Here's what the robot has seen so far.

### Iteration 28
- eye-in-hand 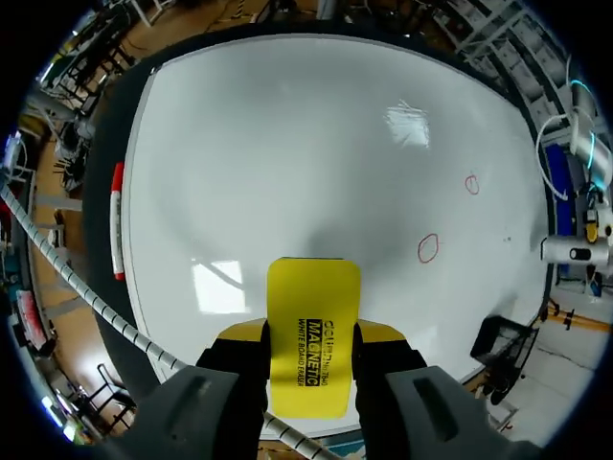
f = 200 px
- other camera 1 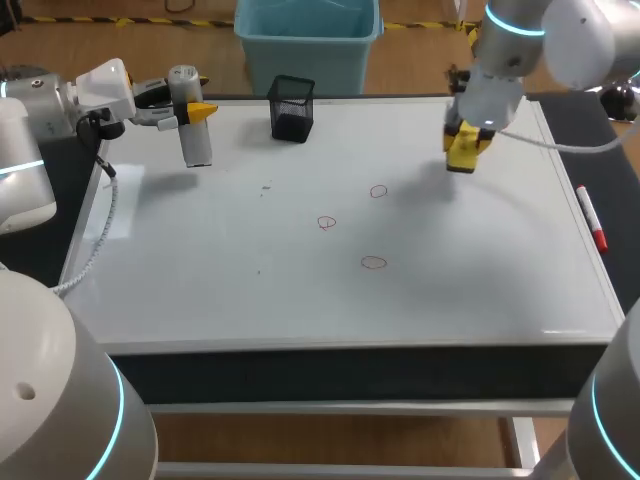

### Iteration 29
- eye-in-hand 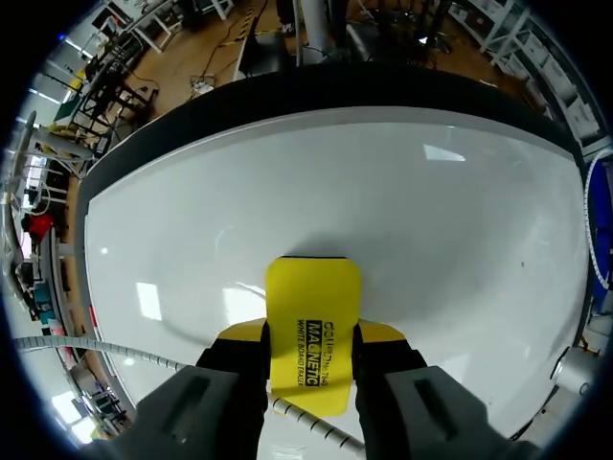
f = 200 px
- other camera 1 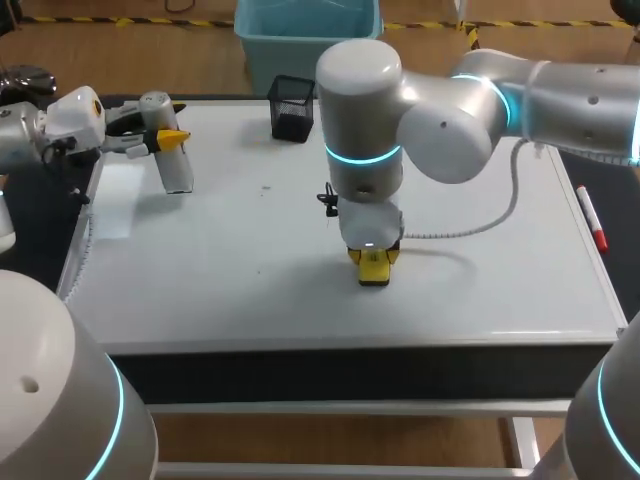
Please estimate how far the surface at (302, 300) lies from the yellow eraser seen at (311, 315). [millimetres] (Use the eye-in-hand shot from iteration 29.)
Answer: 9 mm
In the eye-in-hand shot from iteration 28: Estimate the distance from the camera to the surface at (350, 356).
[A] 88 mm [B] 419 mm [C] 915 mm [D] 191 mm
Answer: A
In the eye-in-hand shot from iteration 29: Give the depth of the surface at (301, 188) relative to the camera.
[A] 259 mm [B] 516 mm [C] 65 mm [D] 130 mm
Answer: D
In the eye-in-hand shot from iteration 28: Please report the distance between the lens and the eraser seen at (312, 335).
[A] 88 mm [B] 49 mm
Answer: A
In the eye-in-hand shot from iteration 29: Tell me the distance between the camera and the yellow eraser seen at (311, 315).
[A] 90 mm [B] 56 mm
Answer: A
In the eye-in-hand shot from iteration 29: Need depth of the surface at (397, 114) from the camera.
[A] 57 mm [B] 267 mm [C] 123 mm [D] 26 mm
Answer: C
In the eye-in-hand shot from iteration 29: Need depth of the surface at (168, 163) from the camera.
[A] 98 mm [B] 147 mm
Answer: B
